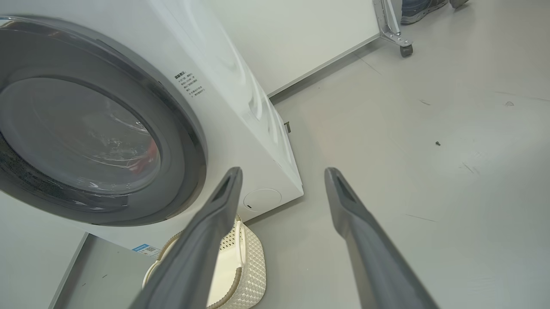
closer to camera: pixel (374, 83) or pixel (416, 122)? -> Pixel (416, 122)
closer to camera: pixel (336, 12) or pixel (99, 133)? -> Pixel (99, 133)
closer to camera: pixel (458, 246) or pixel (300, 258)? -> Pixel (458, 246)
What distance separates pixel (505, 187) from the camera (centimeters)? -> Approx. 41.9 cm
Give me the direct distance from pixel (458, 246) to pixel (99, 133). Answer in centimeters. -> Approx. 79.1 cm
